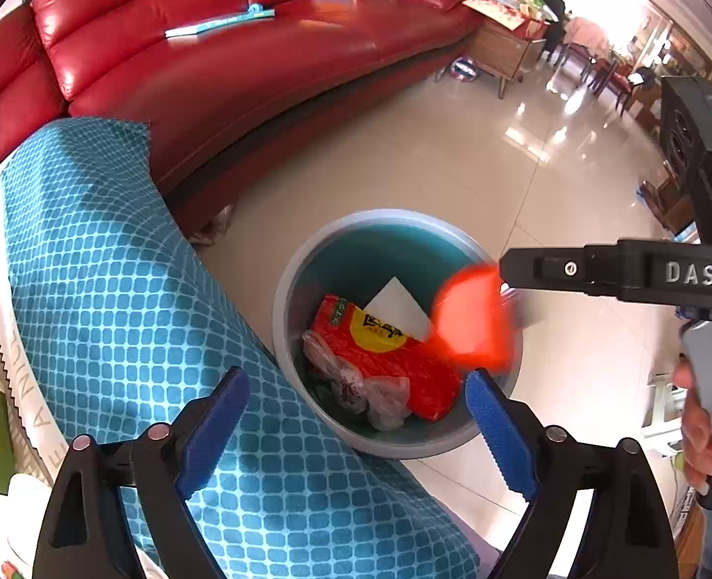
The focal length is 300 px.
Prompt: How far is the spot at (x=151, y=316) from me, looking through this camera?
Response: 155 mm

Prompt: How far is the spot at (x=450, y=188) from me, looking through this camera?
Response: 936 mm

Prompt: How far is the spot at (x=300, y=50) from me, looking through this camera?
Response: 515 mm

